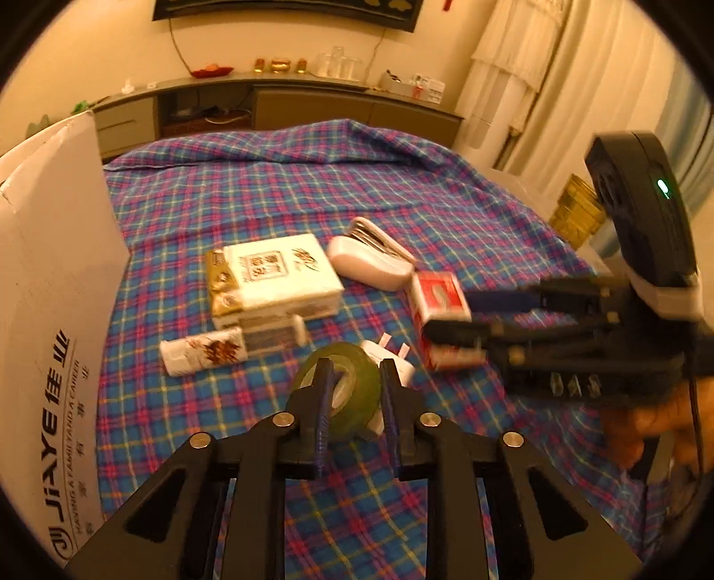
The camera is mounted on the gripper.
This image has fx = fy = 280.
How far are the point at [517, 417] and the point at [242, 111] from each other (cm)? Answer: 158 centimetres
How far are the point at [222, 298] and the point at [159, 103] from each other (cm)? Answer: 139 centimetres
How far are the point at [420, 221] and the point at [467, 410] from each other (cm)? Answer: 18 centimetres
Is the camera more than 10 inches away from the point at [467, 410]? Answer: No
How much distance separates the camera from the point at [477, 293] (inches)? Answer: 7 inches
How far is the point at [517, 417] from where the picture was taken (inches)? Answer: 6 inches
